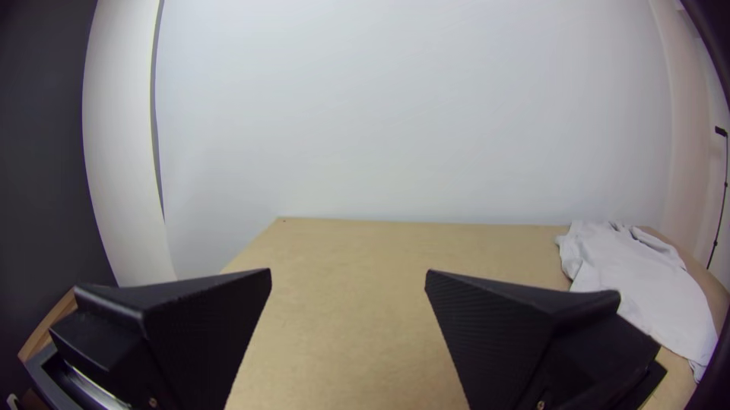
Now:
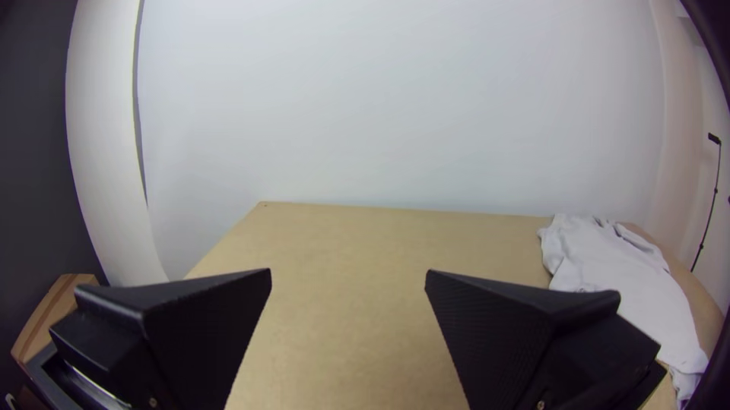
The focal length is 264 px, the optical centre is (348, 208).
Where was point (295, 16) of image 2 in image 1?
[309, 33]
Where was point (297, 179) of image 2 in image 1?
[315, 194]
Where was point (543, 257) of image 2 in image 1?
[561, 263]
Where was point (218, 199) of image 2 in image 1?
[236, 214]
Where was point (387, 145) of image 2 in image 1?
[404, 158]
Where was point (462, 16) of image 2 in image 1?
[471, 27]
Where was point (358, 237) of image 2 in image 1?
[377, 249]
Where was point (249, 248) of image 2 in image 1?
[268, 261]
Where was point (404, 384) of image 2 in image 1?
[427, 391]
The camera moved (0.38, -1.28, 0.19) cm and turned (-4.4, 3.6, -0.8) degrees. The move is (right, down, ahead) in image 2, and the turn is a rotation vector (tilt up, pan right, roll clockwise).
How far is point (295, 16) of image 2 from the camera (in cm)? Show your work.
In image 1: (309, 33)
Lens distortion: too large to triangulate
Estimated depth ~ 44.4 cm
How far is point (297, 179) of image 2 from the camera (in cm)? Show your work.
In image 1: (315, 194)
Lens distortion: small
Without the rotation = (315, 194) rotated by (4.4, -3.6, 0.8) degrees = (298, 173)
Parallax in y = 173 - 179 = -6 px, too small to triangulate
Estimated depth ~ 57.6 cm
